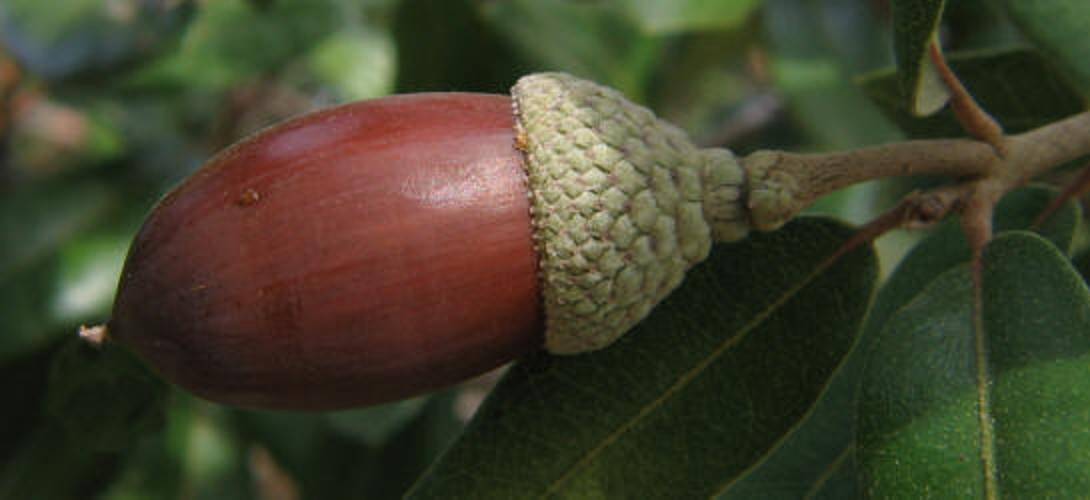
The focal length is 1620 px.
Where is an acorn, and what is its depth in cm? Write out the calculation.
Position in the image: (421, 243)
Opposite edges: (115, 309), (781, 195)
Size in pixels = √((781 − 115)² + (309 − 195)²) = 676 px
Physical size ≈ 3.4 cm
Distance from the camera = focal length × physical size / size in pixels = 1620 × 3.4 / 676 = 8.1 cm
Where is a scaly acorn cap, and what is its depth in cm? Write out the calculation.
Position in the image: (617, 207)
Opposite edges: (593, 83), (637, 321)
Size in pixels = √((637 − 593)² + (321 − 83)²) = 242 px
Physical size ≈ 1.3 cm
Distance from the camera = focal length × physical size / size in pixels = 1620 × 1.3 / 242 = 8.7 cm
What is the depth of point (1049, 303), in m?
0.083
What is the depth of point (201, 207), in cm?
8.2
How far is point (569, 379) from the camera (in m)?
0.090
